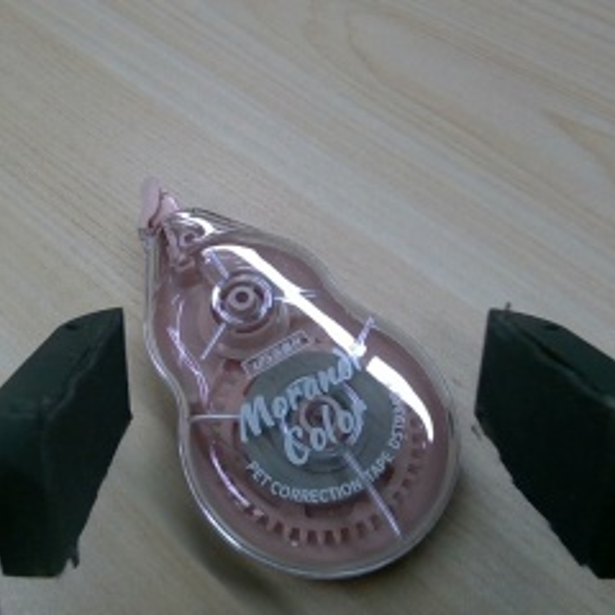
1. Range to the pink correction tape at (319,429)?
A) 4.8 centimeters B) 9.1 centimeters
B
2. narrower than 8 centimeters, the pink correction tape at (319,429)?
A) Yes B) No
A
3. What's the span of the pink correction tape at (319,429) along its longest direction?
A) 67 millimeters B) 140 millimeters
A
